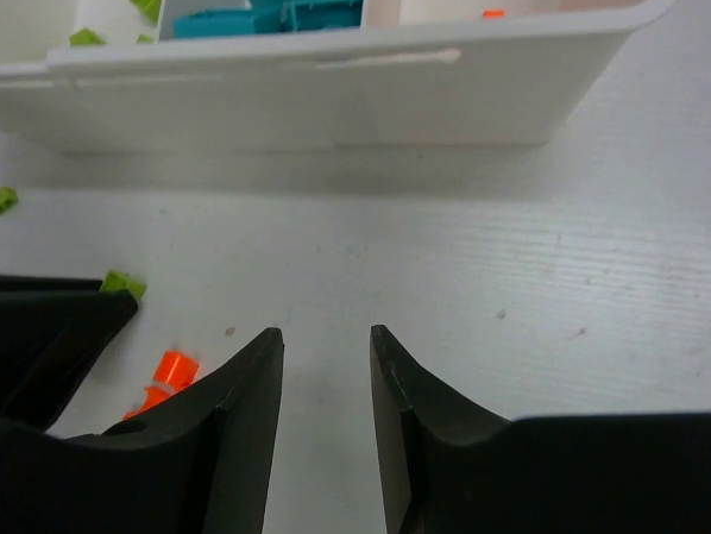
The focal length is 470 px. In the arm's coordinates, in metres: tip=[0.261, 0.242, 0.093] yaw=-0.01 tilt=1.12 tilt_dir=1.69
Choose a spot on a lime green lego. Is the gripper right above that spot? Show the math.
Lime green lego: pixel (2, 200)
Where the gripper would land: (372, 350)
Error right in the image ≈ -0.218 m
Error up in the image ≈ 0.094 m
Image right, in the arm's axes = (cos(yaw), sin(yaw)) = (cos(-0.01), sin(-0.01)) = (1.000, -0.010)
Image up, in the arm's axes = (-sin(yaw), cos(yaw)) = (0.010, 1.000)
Move = error right × image right + error up × image up = -0.218 × (1.000, -0.010) + 0.094 × (0.010, 1.000) = (-0.217, 0.096) m
Target = tip + move = (0.261, 0.242) + (-0.217, 0.096) = (0.044, 0.338) m
Distance to move = √((-0.217)² + 0.096²) = 0.237 m
Lined up (within 0.02 m)? 0.237 ≥ 0.02, so no
